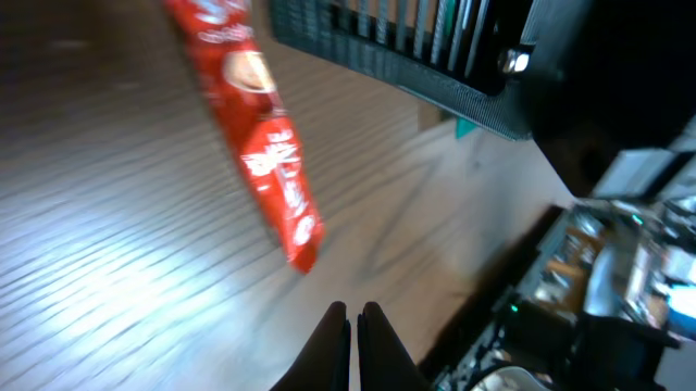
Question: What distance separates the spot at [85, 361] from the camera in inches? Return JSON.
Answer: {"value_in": 5.4}

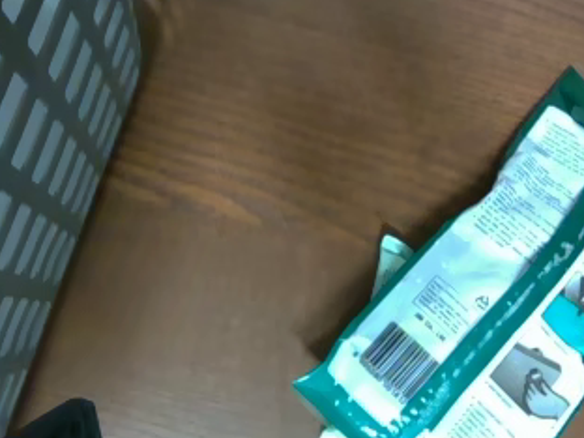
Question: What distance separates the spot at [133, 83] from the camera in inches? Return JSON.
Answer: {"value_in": 14.0}

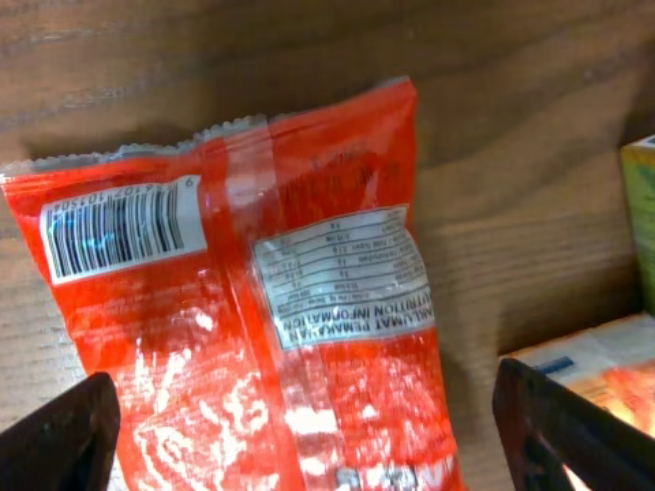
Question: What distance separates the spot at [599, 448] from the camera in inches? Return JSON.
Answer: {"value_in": 2.6}

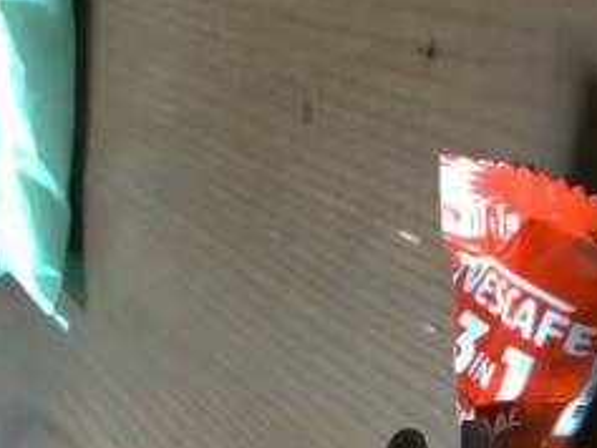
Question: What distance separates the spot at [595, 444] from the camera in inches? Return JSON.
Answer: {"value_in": 5.0}

